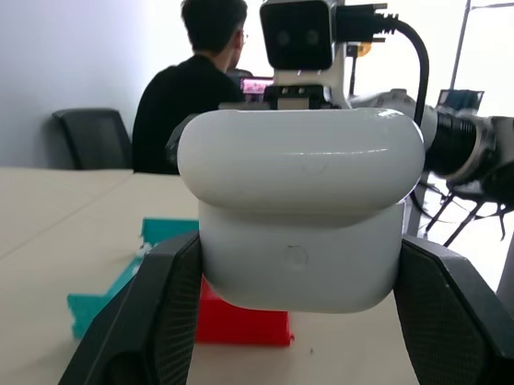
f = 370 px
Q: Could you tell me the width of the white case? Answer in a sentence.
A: It's about 4.9 cm across.
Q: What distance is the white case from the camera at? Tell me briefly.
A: 8.1 cm from the camera.
